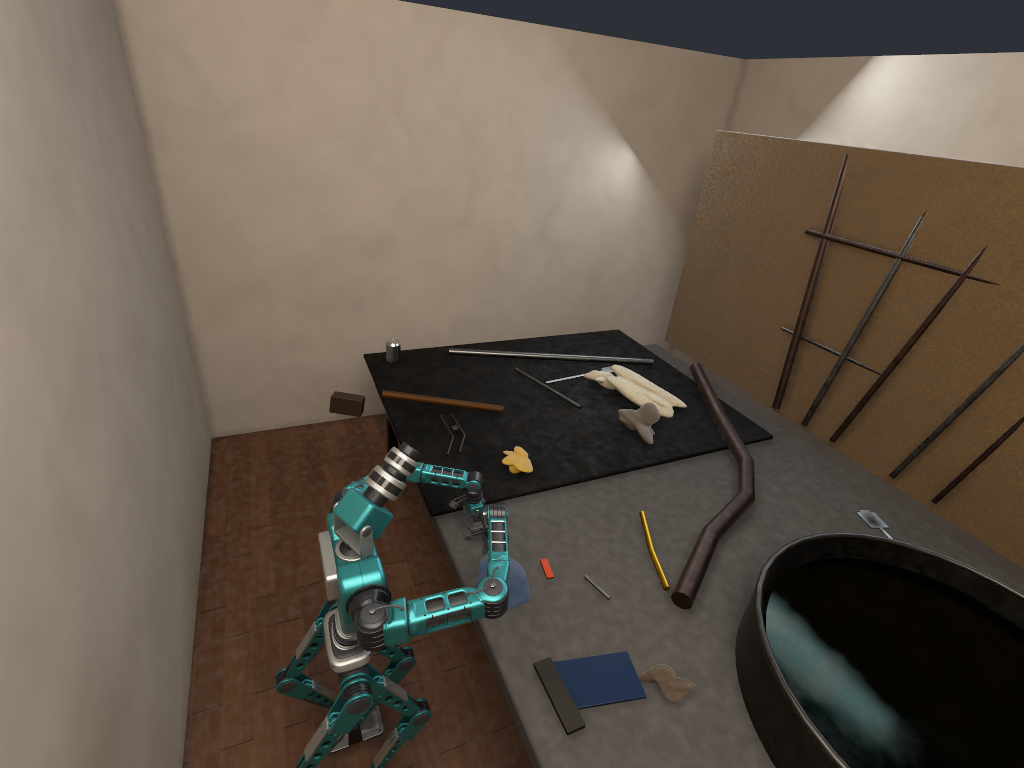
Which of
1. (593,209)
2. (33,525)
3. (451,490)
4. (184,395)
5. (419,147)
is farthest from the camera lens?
(593,209)

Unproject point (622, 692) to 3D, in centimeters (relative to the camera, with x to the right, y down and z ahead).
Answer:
(33.5, 93.5, 157.6)

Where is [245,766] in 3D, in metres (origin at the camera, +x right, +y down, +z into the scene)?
(-0.997, 1.431, 1.947)

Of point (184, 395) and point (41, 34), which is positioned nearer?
point (41, 34)

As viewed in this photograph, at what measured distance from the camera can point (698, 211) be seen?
3.618m

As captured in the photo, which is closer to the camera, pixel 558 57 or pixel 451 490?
pixel 451 490

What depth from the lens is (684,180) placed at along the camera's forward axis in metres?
4.250

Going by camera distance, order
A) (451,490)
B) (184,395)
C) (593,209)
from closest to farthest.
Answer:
1. (451,490)
2. (184,395)
3. (593,209)

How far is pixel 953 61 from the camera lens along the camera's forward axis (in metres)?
2.796

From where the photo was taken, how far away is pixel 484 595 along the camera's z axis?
52.59 inches

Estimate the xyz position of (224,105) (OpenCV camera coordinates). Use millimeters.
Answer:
(-1557, -1508, 2817)

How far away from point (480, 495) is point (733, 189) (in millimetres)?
2634

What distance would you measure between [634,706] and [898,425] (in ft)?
6.644

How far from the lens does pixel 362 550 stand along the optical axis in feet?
4.500

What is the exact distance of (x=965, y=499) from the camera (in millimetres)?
2373

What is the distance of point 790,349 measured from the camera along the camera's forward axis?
3.025 m

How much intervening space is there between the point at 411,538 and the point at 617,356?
6.063ft

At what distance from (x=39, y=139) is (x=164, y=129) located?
64.43 inches

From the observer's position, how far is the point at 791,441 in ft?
9.682

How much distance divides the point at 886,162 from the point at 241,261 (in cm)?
355.4

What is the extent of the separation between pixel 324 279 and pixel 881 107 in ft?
11.901

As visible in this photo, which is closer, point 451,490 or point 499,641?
point 499,641

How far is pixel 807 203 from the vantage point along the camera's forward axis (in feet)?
9.474
